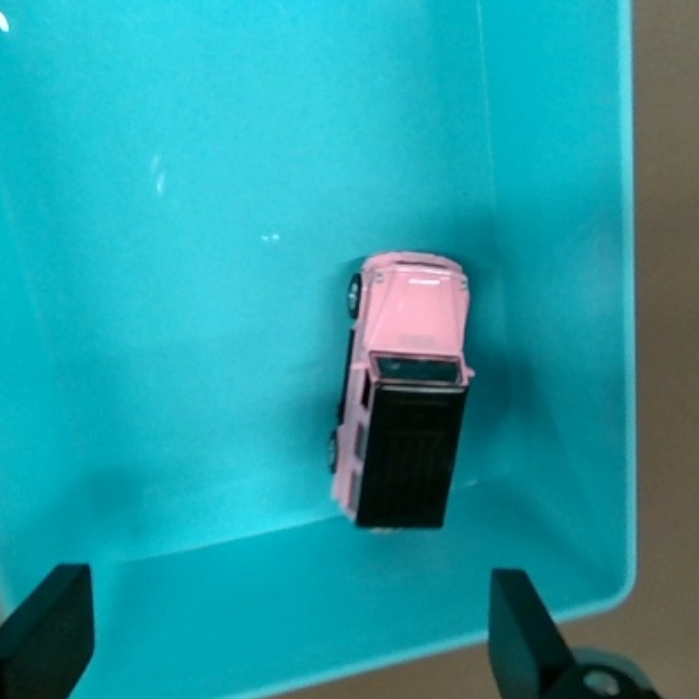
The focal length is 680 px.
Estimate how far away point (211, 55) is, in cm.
28.5
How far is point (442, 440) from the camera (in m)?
0.304
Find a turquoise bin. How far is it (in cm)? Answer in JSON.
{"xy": [125, 141], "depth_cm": 28.8}
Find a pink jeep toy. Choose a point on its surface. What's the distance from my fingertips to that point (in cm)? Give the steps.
Where the fingertips would meet: at (297, 584), depth ~ 16.4 cm
Pink jeep toy: at (395, 440), depth ~ 30.0 cm
Forward = object depth - fingertip depth = 30.0 - 16.4 = 13.6 cm
Right of the fingertips ~ 3.4 cm
Down from the fingertips ~ -1.4 cm
Total distance = sqrt(forward**2 + right**2 + down**2) = sqrt(13.6**2 + 3.4**2 + (-1.4)**2) = 14.1 cm
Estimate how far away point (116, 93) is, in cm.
28.2
